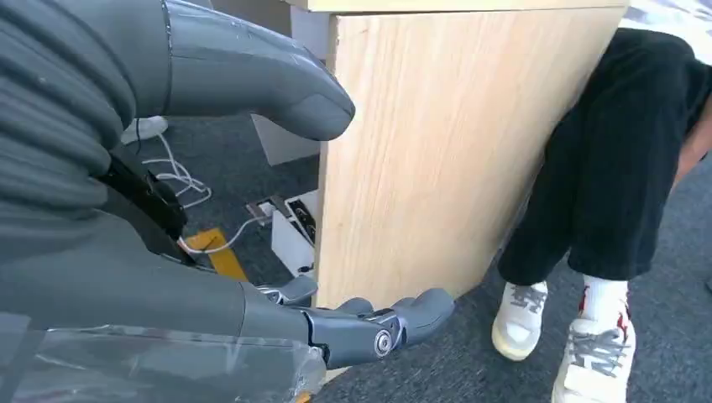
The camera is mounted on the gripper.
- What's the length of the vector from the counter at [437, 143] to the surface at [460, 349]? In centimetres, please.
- 58.2 centimetres
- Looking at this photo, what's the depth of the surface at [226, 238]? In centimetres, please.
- 100.9 centimetres
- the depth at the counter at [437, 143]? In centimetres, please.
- 48.4 centimetres
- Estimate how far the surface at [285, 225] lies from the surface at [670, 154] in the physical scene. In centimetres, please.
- 76.5 centimetres
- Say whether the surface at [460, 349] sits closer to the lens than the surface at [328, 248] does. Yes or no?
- No
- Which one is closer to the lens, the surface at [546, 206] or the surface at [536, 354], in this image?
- The surface at [546, 206]
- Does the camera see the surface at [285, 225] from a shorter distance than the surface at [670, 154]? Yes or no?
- No
